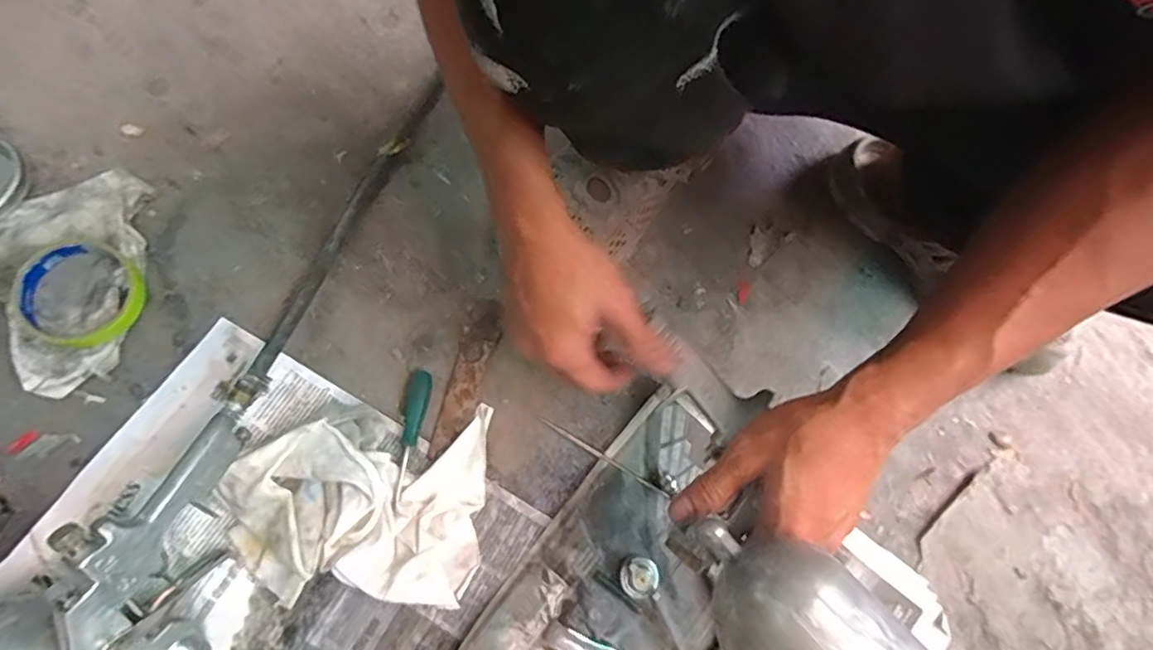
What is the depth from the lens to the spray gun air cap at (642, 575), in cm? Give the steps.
Edges: (638, 555), (638, 601)
Real size parallel to the image plane ≈ 3.6 cm
Size in the image = 601 - 555 = 46 px
Focal length ≈ 600 px
Depth = focal length × real size / size in the image = 600 × 3.6 / 46 = 47.0 cm
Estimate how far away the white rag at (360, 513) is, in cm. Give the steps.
Edges: (216, 489), (484, 489)
Real size parallel to the image plane ≈ 20.8 cm
Size in the image = 484 - 216 = 268 px
Depth = focal length × real size / size in the image = 600 × 20.8 / 268 = 46.6 cm
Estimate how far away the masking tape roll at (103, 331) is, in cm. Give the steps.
Edges: (10, 295), (147, 295)
Real size parallel to the image plane ≈ 11.3 cm
Size in the image = 147 - 10 = 137 px
Depth = focal length × real size / size in the image = 600 × 11.3 / 137 = 49.5 cm
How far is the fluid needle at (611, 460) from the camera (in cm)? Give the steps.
Edges: (540, 418), (668, 496)
Real size parallel to the image plane ≈ 12.5 cm
Size in the image = √((668 - 540)² + (496 - 418)²) = 150 px
Depth = focal length × real size / size in the image = 600 × 12.5 / 150 = 50.0 cm
